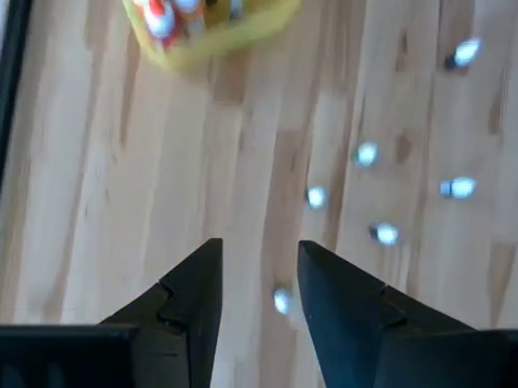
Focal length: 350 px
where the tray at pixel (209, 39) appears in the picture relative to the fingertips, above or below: above
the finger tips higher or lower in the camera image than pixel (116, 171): lower
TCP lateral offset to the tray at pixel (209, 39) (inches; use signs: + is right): -1.6
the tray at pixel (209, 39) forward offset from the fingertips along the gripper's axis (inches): 13.2
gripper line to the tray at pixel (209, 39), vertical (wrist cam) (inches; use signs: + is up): 3.5
